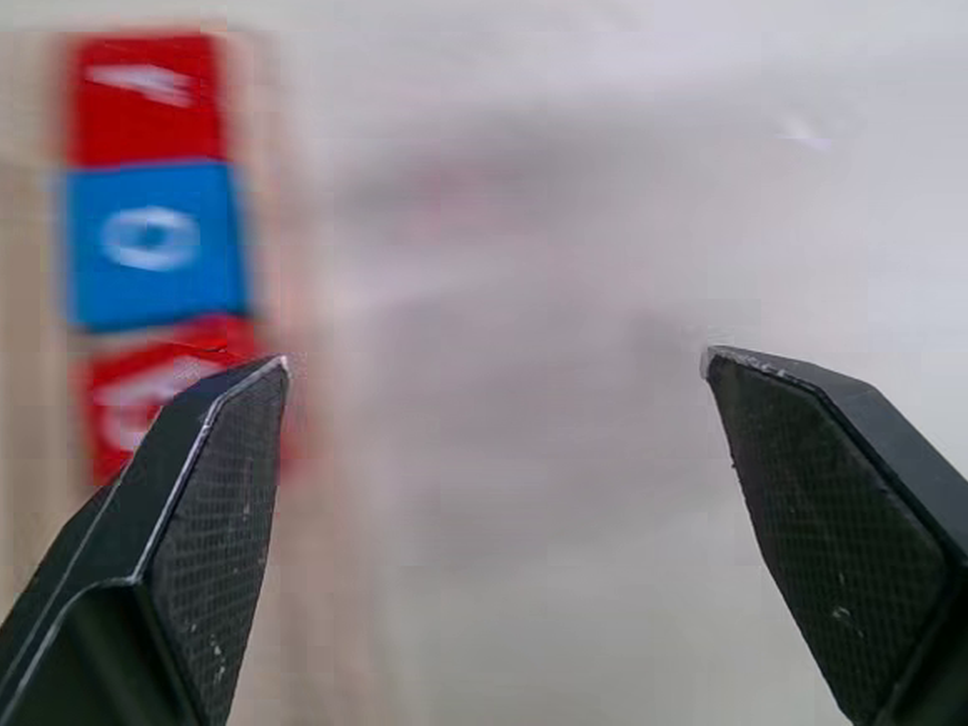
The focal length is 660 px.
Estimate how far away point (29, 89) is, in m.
0.13
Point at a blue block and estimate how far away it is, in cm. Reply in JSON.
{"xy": [152, 242], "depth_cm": 12.4}
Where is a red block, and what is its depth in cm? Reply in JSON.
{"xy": [146, 92], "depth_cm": 13.3}
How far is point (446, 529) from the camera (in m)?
0.12
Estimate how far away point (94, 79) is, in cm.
13.3
